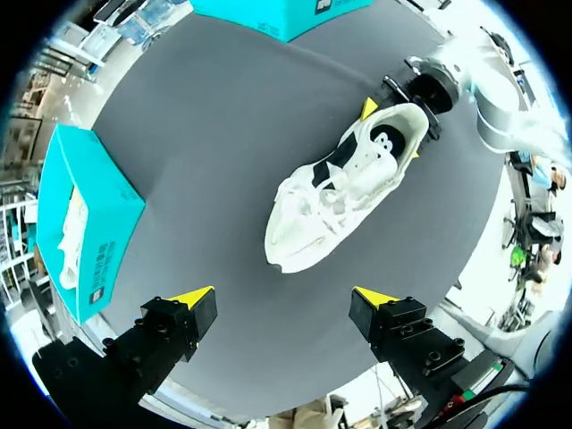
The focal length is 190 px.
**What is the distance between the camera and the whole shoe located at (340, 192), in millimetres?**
205 mm

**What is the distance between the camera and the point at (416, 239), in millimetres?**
298 mm

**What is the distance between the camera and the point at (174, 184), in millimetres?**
274 mm

